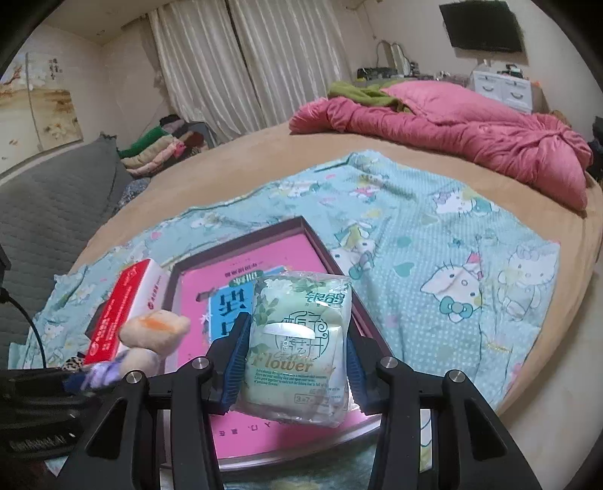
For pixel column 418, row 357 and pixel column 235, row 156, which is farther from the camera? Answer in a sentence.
Pixel column 235, row 156 is the farther one.
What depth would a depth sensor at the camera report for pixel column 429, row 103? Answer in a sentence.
It's roughly 60.2 centimeters from the lens.
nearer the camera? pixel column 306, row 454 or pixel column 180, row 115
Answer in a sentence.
Pixel column 306, row 454 is closer.
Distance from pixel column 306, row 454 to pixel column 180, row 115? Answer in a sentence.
It comes to 293.4 centimeters.
